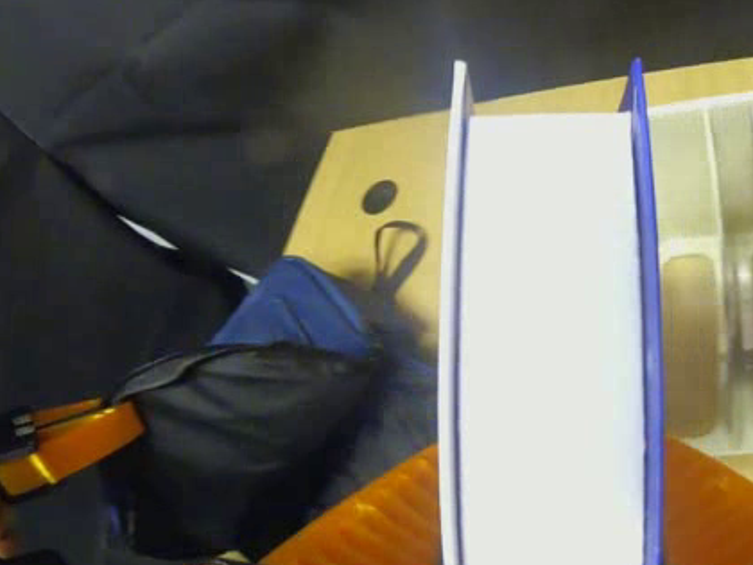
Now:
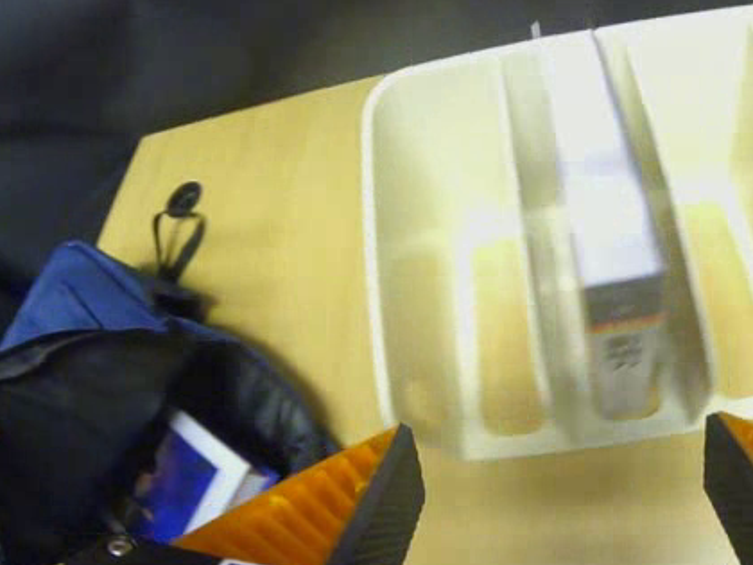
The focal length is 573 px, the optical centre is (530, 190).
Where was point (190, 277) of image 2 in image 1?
[405, 295]
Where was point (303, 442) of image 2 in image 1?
hidden
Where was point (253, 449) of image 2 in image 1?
hidden
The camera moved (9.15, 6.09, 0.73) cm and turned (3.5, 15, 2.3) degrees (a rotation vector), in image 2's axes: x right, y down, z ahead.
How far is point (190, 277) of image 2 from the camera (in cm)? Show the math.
In image 1: (405, 295)
Lens distortion: too large to triangulate
Estimated depth ~ 52.3 cm
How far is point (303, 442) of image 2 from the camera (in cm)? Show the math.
In image 1: hidden, so can't triangulate
Estimated depth ~ 36.8 cm
